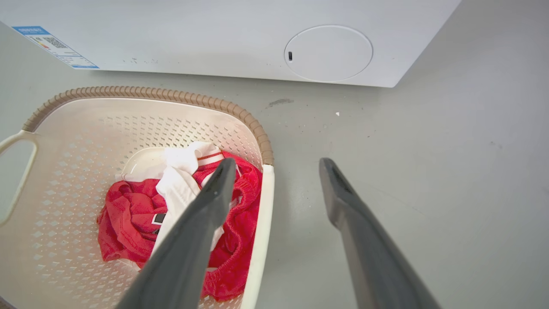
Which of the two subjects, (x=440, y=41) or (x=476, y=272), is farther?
(x=440, y=41)

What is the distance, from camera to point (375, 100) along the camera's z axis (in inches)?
13.64

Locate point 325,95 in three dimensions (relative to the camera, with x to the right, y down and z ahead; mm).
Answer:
(89, -97, 361)

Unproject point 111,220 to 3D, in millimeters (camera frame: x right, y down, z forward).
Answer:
(-230, 98, 298)

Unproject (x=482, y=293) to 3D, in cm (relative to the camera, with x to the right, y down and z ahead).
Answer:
(27.2, 18.3, 25.8)

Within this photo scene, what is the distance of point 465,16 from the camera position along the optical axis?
1.210ft

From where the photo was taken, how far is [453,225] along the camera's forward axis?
0.930ft

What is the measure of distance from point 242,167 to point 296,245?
13.7cm

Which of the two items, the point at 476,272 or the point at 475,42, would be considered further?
the point at 475,42

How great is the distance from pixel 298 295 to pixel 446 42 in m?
0.474

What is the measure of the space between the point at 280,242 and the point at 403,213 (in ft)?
0.585

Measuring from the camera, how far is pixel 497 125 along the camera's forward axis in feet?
1.024

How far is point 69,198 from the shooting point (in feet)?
0.988

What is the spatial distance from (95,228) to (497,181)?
1.983 feet

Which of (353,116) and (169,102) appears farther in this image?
(353,116)

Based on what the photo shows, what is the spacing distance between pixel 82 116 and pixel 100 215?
15.5 cm

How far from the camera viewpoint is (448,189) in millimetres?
297

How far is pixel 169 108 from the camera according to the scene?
0.267m

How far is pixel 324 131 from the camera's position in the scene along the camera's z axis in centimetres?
34.4

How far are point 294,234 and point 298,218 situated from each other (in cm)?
2.3

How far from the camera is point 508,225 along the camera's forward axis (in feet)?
0.898
